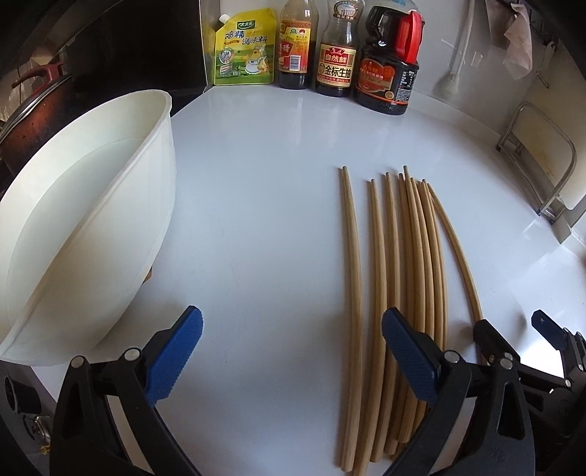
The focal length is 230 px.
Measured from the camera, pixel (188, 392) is 9.8 centimetres away.
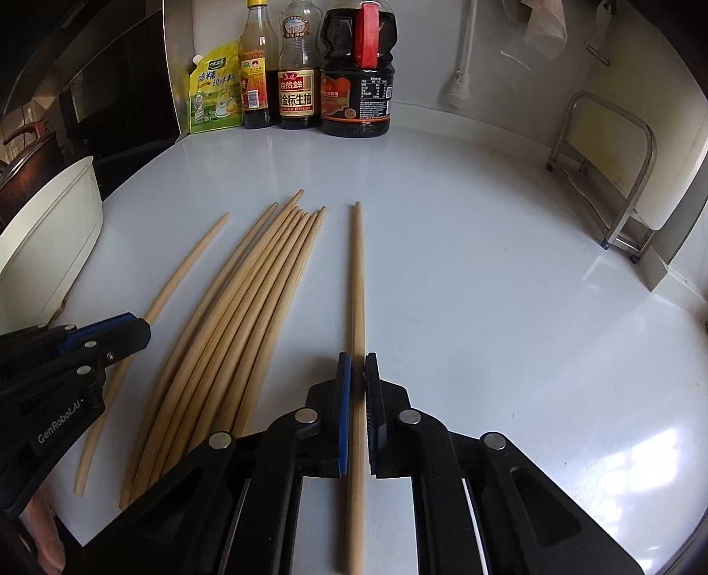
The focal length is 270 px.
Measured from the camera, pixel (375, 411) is 8.3 centimetres away.
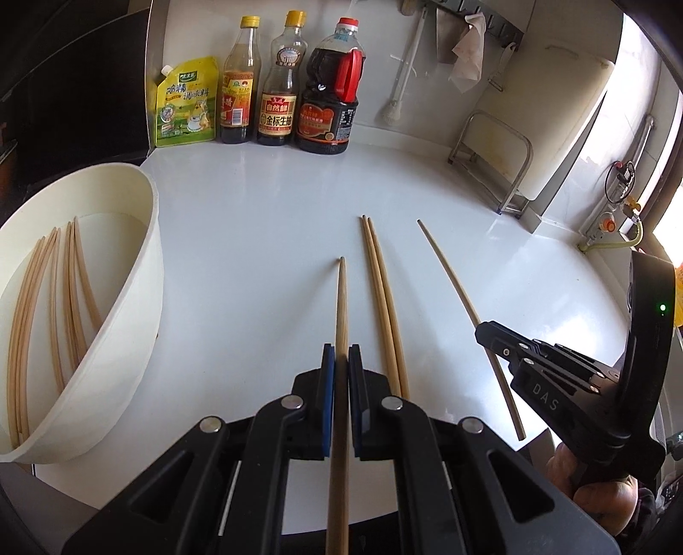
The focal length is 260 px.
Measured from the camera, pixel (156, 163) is 32.2 centimetres away.
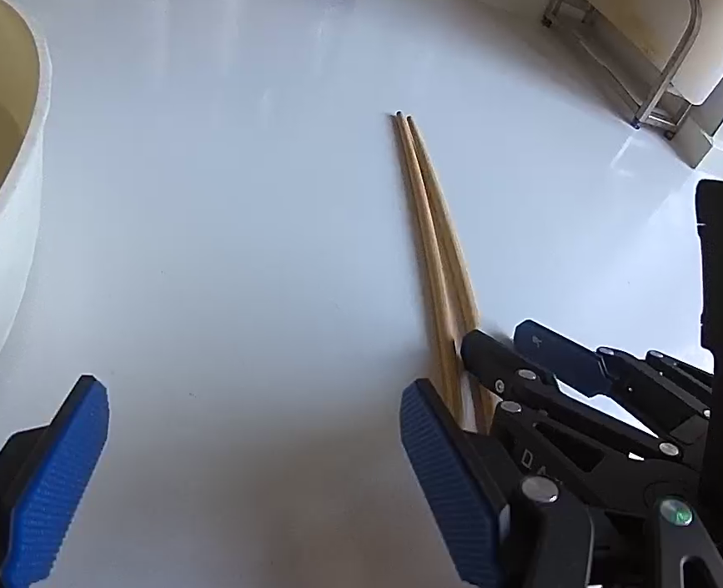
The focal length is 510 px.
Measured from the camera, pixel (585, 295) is 28.9 centimetres away.
